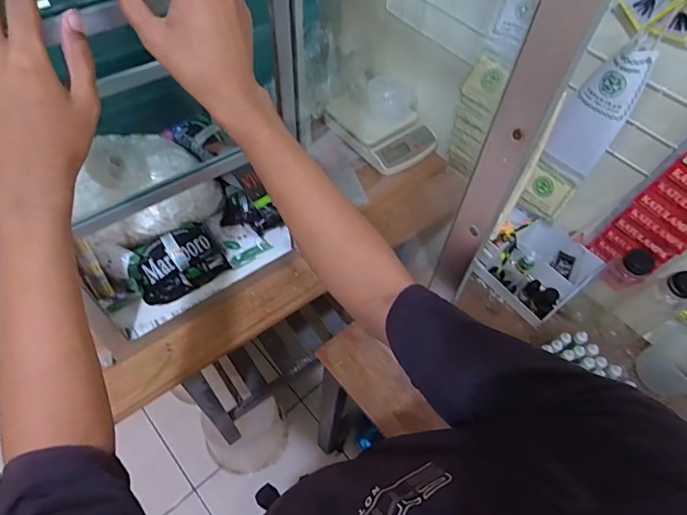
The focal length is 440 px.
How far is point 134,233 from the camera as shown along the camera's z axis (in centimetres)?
65.6

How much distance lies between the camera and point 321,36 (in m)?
0.858

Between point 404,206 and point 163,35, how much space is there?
0.612 meters

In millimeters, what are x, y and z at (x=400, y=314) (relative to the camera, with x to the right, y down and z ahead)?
(49, 50, 386)

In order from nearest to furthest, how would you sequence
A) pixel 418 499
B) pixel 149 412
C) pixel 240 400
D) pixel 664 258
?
pixel 418 499
pixel 664 258
pixel 240 400
pixel 149 412

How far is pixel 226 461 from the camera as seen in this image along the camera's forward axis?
50.61 inches

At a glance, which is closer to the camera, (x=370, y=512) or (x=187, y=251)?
(x=370, y=512)

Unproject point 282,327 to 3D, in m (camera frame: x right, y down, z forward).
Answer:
(-0.160, 0.185, 1.168)

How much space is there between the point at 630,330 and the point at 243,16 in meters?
0.843

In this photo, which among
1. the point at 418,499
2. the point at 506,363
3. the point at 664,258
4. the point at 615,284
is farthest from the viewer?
the point at 615,284

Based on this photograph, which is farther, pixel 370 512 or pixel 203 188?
pixel 203 188

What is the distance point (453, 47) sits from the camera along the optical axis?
0.793m

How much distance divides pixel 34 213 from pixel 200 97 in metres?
0.143

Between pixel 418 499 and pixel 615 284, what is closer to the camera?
pixel 418 499

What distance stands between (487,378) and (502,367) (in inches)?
0.53

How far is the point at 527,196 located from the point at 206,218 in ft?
1.873

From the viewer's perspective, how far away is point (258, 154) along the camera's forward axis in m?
0.362

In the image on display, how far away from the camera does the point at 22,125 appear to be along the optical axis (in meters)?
0.295

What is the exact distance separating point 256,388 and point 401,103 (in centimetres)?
76.6

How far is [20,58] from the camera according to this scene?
0.284m

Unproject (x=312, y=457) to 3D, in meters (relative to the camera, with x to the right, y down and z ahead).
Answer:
(-0.093, 0.604, 1.342)

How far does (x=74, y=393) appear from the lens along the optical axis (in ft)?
1.052

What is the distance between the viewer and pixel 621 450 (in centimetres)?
24.8
